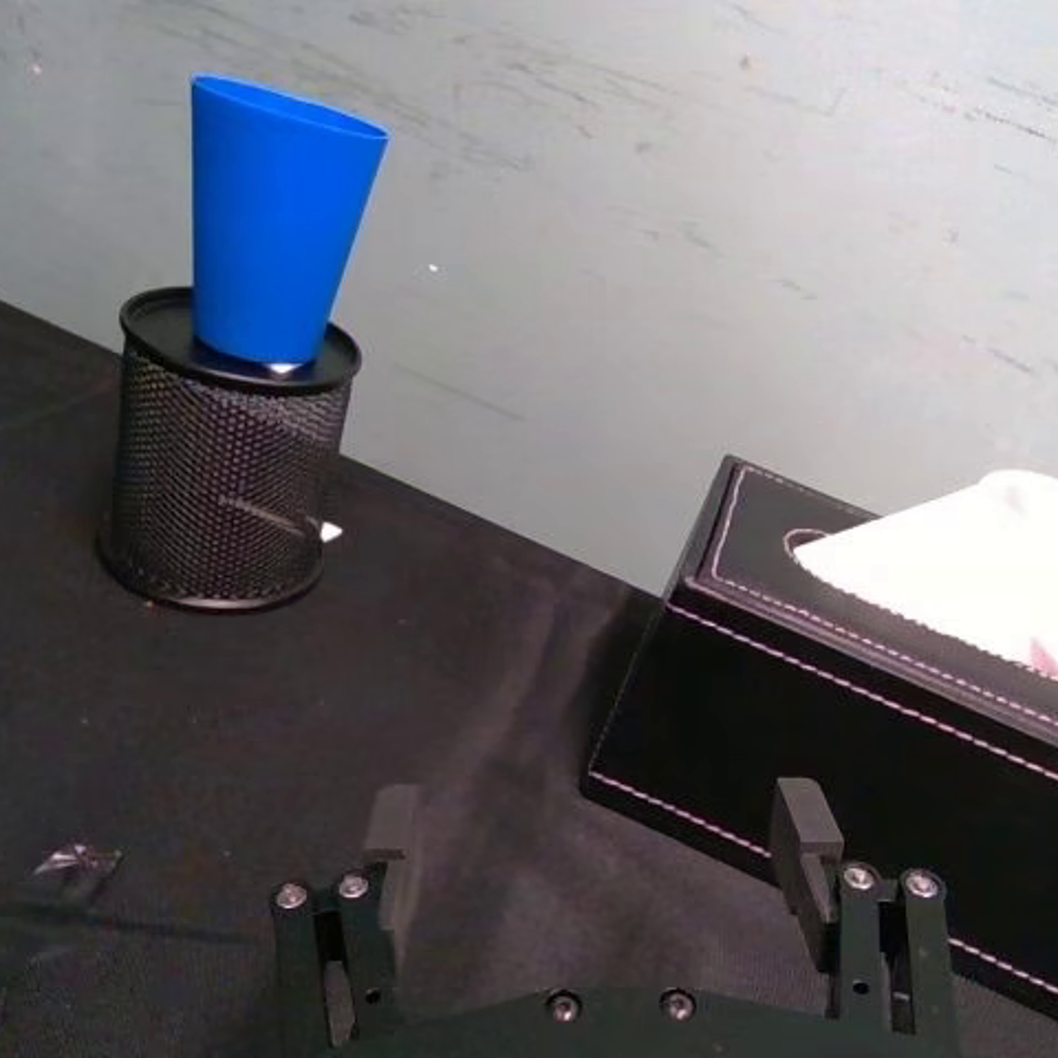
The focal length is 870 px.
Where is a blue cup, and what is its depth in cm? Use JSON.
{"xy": [283, 164], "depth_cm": 26.2}
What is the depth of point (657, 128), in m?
0.601
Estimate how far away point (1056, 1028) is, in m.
0.281
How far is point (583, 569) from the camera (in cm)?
43.9
